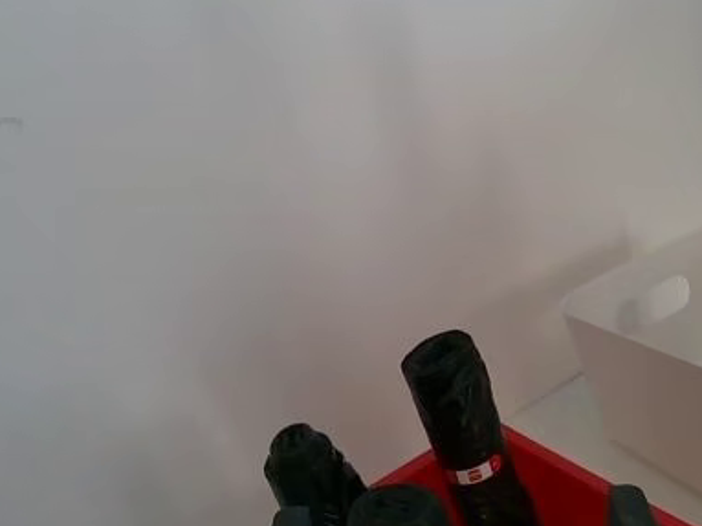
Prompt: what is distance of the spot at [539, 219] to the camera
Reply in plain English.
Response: Depth: 59.8 centimeters.

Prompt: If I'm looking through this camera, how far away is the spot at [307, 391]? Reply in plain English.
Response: That's 54.1 centimeters.

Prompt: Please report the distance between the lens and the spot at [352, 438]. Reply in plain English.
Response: 56.3 centimeters, roughly.

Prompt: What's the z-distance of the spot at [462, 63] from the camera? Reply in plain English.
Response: Close to 55.0 centimeters.

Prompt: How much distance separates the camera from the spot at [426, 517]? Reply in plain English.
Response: Around 27.2 centimeters.

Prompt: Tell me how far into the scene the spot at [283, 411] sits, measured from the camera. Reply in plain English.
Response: Looks like 53.7 centimeters.

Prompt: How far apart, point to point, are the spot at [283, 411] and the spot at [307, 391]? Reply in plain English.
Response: Just about 2.2 centimeters.

